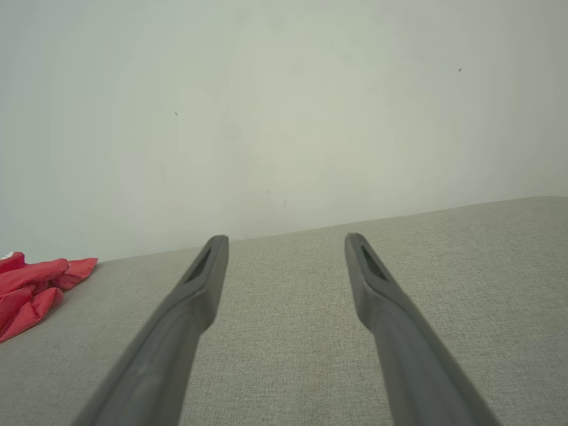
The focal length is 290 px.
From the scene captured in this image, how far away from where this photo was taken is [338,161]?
611 mm

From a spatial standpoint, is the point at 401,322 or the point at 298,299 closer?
the point at 401,322

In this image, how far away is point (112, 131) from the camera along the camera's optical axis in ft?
2.189

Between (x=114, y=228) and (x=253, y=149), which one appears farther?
(x=114, y=228)

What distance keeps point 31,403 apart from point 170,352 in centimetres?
33.7

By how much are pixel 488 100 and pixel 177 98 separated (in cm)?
62.0

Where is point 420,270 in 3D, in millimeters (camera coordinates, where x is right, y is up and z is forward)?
(151, -64, 315)

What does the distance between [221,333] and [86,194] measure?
644 mm

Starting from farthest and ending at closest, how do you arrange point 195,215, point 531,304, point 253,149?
point 195,215, point 253,149, point 531,304

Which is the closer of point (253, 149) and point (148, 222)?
point (253, 149)

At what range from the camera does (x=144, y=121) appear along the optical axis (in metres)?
0.647

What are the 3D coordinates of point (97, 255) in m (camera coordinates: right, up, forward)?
(-0.509, -0.116, 0.803)

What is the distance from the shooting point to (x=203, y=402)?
0.235m

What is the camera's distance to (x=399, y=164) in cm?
59.5

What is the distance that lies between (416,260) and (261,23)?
19.91 inches

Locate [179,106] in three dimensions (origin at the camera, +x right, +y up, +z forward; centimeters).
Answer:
(-22.2, 22.7, 62.2)

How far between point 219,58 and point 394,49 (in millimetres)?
336

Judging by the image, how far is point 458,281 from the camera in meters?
0.287

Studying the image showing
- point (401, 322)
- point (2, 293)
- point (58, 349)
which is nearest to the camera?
point (401, 322)

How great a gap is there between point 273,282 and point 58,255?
0.782 metres

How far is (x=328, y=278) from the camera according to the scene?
339mm

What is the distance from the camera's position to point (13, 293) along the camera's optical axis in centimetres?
40.7

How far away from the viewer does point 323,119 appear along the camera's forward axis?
1.924 feet
